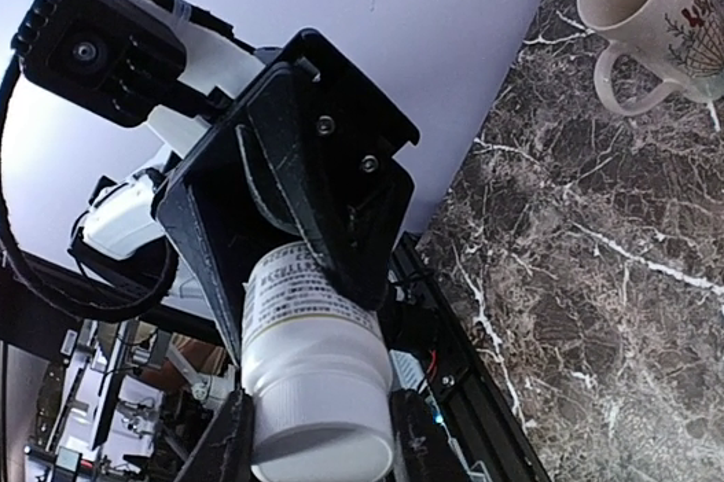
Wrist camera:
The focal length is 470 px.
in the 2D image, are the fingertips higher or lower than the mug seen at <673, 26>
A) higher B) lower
B
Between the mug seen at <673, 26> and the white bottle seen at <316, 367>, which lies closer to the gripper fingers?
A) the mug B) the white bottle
B
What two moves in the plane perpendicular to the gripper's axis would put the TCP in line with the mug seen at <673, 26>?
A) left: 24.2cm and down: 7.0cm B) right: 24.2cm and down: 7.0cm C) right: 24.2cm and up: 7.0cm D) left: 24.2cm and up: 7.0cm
C
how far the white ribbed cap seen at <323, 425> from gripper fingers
2.0cm
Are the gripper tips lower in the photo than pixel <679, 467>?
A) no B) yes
A
